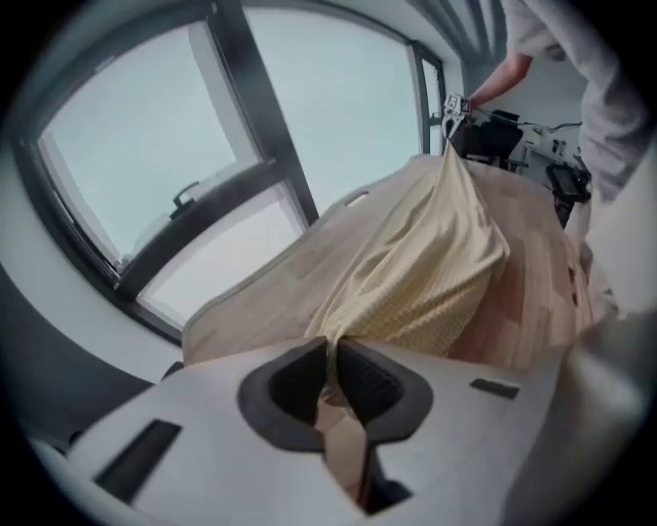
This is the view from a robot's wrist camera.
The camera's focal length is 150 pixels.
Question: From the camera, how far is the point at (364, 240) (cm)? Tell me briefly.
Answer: Measured from the camera, the point at (364, 240) is 36.6 cm away.

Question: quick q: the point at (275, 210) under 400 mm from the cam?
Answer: no

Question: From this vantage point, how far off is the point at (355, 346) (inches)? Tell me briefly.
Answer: The point at (355, 346) lies at roughly 3.5 in from the camera.

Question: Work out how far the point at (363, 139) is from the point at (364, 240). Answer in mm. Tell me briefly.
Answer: As the crow flies, the point at (363, 139) to the point at (364, 240) is 939 mm.

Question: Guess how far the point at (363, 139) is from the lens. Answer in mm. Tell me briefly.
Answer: The range from the camera to the point at (363, 139) is 871 mm.

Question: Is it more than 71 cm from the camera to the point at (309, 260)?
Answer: no

